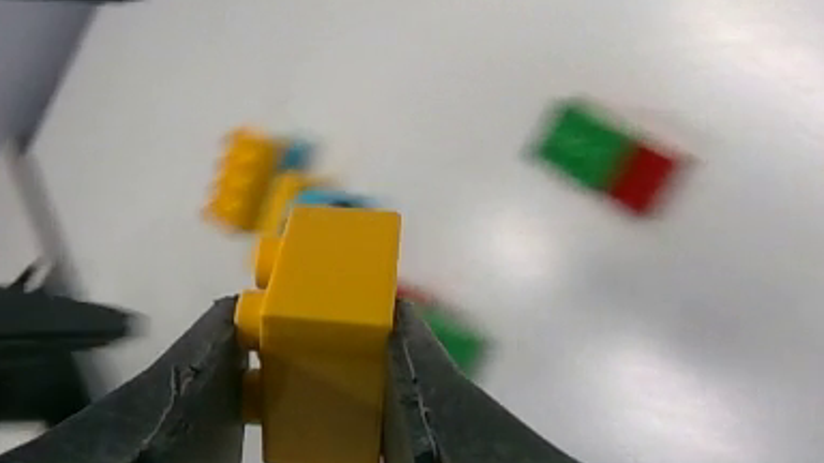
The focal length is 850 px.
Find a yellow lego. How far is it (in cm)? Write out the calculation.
Pixel: (333, 281)
Edges: (239, 331), (387, 344)
Size in the image = √((387 - 239)² + (344 - 331)²) = 149 px
Physical size ≈ 2.4 cm
Distance = focal length × physical size / size in the image = 850 × 2.4 / 149 = 13.7 cm
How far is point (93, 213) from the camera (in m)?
0.734
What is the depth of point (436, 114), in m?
0.468
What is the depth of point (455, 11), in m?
0.468
